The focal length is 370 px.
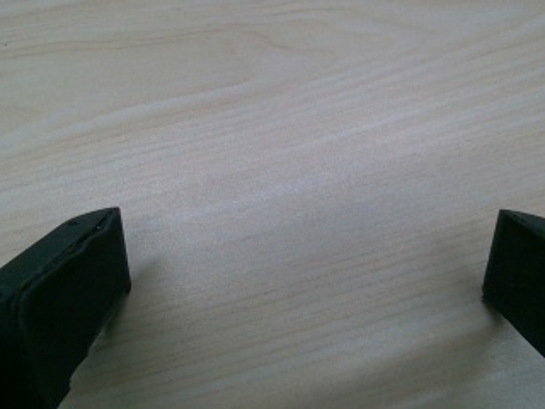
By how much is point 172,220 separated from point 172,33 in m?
0.078

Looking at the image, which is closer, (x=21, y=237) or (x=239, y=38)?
(x=21, y=237)

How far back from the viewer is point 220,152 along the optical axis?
0.118 meters

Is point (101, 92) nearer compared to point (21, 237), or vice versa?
point (21, 237)

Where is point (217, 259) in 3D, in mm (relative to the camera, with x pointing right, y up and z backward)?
(-15, -15, -103)

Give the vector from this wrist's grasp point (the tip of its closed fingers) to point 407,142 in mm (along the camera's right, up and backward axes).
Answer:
(34, 27, -4)

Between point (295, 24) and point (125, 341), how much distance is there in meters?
0.124

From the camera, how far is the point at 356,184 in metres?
0.112

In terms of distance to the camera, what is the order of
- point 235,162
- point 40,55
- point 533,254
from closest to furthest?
point 533,254, point 235,162, point 40,55

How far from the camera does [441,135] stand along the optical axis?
11.9cm

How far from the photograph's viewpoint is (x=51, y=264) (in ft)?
0.209

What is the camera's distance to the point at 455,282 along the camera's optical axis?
0.100 metres

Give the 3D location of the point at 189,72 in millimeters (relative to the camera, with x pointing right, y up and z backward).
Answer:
(-30, 47, -132)

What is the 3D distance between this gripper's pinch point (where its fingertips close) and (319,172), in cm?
1.8

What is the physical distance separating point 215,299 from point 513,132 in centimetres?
10.7

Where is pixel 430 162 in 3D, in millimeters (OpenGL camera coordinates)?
(49, 13, -115)

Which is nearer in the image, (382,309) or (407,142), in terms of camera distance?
(382,309)

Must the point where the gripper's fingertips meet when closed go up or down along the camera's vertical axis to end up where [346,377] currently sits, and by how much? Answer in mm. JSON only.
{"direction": "down", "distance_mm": 35}

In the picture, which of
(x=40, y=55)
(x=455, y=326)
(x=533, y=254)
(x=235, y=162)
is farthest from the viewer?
(x=40, y=55)

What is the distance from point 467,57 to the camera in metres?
0.133

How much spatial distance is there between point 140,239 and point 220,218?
0.024 meters

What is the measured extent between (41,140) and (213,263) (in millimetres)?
72

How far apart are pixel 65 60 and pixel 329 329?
13.1 centimetres

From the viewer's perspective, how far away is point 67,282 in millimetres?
66

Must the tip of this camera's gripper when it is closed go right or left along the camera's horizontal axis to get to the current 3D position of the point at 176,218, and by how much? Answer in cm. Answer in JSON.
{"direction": "left", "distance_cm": 3.8}

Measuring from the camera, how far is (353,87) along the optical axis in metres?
0.128

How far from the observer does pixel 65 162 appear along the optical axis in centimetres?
11.7
